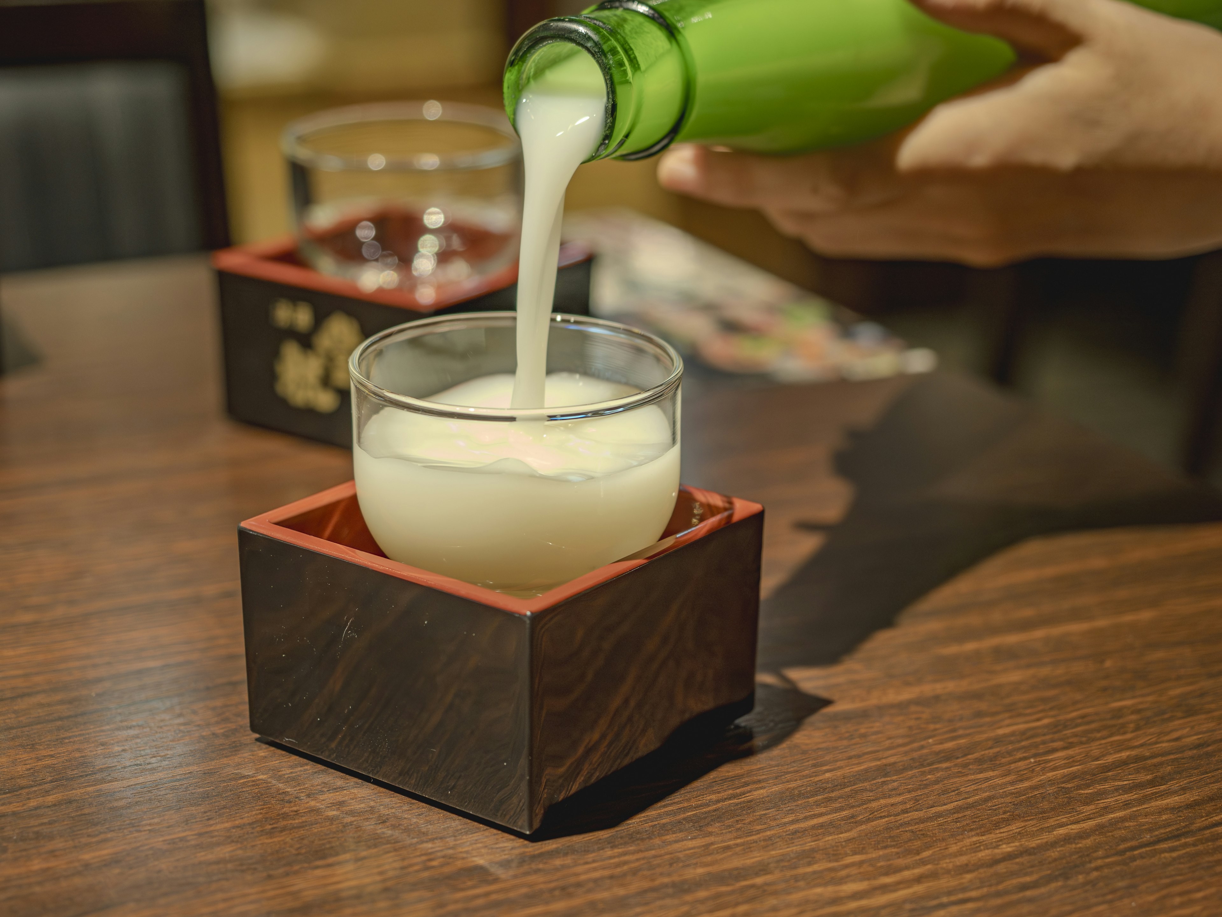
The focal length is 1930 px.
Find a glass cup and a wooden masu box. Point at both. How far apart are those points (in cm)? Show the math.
Glass cup: at (515, 456), depth: about 42.9 cm
Wooden masu box: at (495, 654), depth: about 42.4 cm
Difference in the image plane: about 4.4 cm
Depth difference = 42.9 - 42.4 = 0.5 cm
Straight-line distance = sqrt(difference in the image plane^2 + depth difference^2) = sqrt(4.4^2 + 0.5^2) = 4.4 cm
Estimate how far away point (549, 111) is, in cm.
46.9
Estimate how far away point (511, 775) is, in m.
0.428
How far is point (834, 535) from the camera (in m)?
0.591
